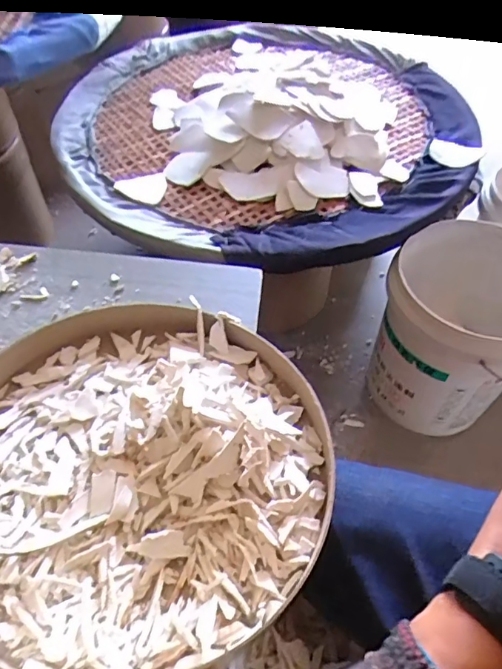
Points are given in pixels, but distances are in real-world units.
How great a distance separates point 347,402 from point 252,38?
0.977 meters

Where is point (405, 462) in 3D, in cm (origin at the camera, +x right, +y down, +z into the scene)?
(30.4, 25.3, 98.4)

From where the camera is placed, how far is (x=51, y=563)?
0.349 metres

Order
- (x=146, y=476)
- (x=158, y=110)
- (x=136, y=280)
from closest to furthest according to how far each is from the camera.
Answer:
(x=146, y=476) → (x=136, y=280) → (x=158, y=110)

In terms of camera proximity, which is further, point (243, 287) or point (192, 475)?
point (243, 287)

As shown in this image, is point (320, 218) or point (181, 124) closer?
point (320, 218)

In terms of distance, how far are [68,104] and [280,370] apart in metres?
0.935

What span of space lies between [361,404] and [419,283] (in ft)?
0.928

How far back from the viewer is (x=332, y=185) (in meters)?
0.919

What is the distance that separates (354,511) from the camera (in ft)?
1.519

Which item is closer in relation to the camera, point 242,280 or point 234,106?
point 242,280

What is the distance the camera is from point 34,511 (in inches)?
14.65

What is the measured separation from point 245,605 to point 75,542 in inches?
5.07

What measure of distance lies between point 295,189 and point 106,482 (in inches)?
26.36

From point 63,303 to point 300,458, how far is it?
30.6 centimetres

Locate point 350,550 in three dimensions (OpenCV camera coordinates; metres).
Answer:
(0.089, 0.193, 0.448)

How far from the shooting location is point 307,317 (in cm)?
115.5

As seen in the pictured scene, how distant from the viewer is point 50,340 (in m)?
0.472

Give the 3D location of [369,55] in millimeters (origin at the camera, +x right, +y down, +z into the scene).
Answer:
(268, -635, 1138)

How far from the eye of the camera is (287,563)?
0.361 m

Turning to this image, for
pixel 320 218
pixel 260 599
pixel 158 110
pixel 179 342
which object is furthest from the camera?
pixel 158 110

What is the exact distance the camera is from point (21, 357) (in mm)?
459

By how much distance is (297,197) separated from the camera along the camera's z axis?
90.2 centimetres
